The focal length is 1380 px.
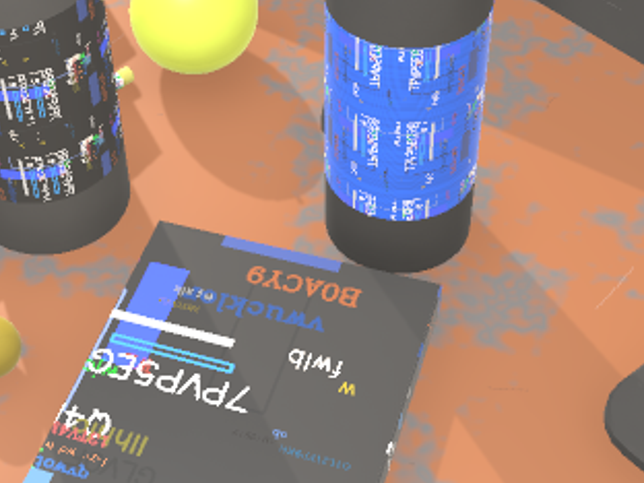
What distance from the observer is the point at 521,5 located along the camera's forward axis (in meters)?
0.872

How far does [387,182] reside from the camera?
67.6 cm

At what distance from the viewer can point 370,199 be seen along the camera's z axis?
0.689m

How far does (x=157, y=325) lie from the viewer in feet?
2.228

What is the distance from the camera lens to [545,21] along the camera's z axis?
2.824 ft
